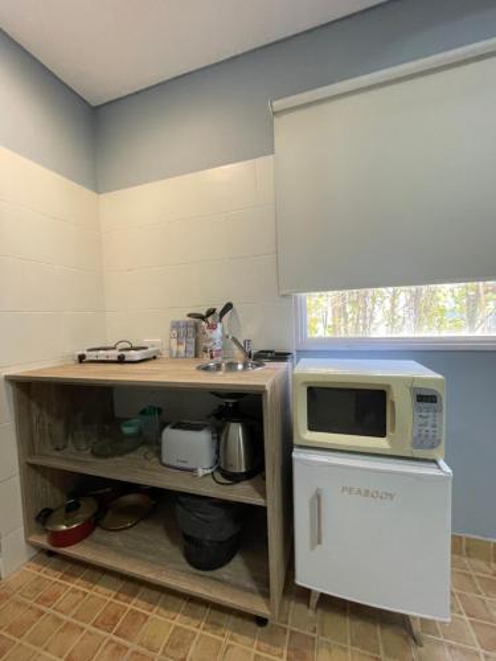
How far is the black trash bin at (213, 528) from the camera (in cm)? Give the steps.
Edge pixels: (207, 497), (207, 571)
Real size ≈ 28.4 cm
Size in pixels = 571 - 497 = 74 px
Focal length ≈ 290 px
Depth = focal length · real size / size in pixels = 290 · 28.4 / 74 = 111.3 cm
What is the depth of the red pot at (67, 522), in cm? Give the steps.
Edge pixels: (39, 524), (97, 503)
Real size ≈ 28.2 cm
Size in pixels = √((97 - 39)² + (524 - 503)²) = 62 px
Depth = focal length · real size / size in pixels = 290 · 28.2 / 62 = 131.9 cm
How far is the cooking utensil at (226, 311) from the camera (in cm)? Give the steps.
Edge pixels: (233, 303), (218, 318)
Real size ≈ 10.6 cm
Size in pixels = √((233 - 218)² + (318 - 303)²) = 21 px
Depth = focal length · real size / size in pixels = 290 · 10.6 / 21 = 146.4 cm
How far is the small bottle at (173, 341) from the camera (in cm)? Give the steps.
Edge pixels: (173, 320), (173, 357)
Real size ≈ 20.3 cm
Size in pixels = 357 - 320 = 37 px
Depth = focal length · real size / size in pixels = 290 · 20.3 / 37 = 159.1 cm
